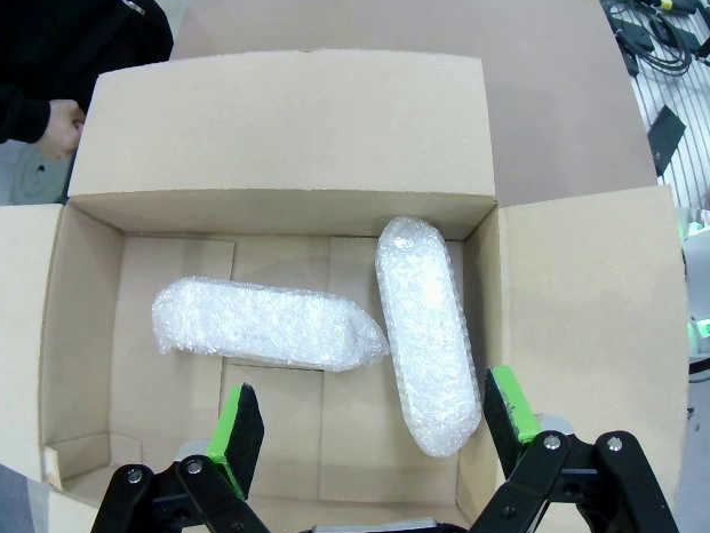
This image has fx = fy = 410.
[request] Looking at this photo, is the surface at 121,71 farther from the camera than the surface at 29,437? Return a boolean.
[reply] true
[request] Looking at this photo, is the surface at 269,307 farther from the camera than the surface at 536,437? Return a boolean.
[reply] true
[request] Looking at this photo, is the surface at 302,399 farther from the camera than the surface at 117,168? Return a boolean.
[reply] true
[request] does the camera sit more than 90 cm from the surface at 580,192
Return a boolean.
[reply] false
[request] How far would I have to move to get from the surface at 302,399 to the surface at 117,168 in a straight line (centimetres)?
[reply] 25.1
